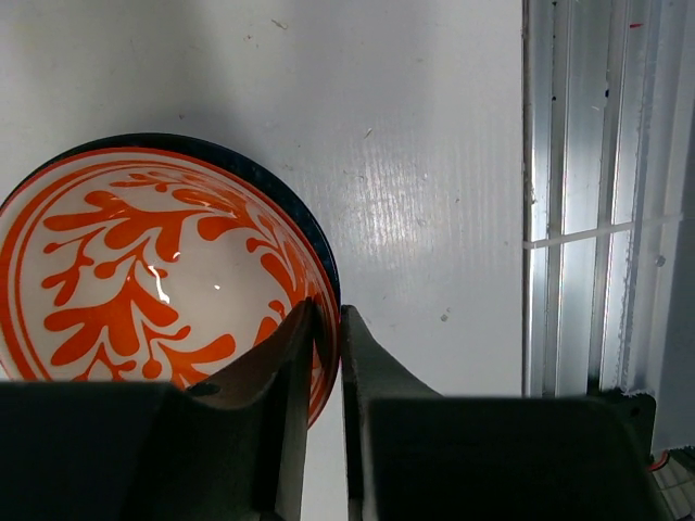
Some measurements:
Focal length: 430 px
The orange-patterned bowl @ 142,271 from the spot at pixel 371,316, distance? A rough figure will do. I get 0.11 meters.
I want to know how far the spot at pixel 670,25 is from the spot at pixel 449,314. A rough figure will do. I get 0.17 meters.
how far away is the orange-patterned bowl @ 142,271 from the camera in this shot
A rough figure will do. It's 0.17 meters away.
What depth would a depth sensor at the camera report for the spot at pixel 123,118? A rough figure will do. Maybe 0.18 meters.
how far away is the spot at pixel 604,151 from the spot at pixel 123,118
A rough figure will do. Best guess: 0.23 meters.
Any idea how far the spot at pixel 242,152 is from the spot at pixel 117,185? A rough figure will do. About 0.06 meters apart.
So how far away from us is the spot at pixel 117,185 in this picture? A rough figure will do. 0.14 meters or so.
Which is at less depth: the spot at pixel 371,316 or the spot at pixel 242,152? The spot at pixel 242,152, I think.
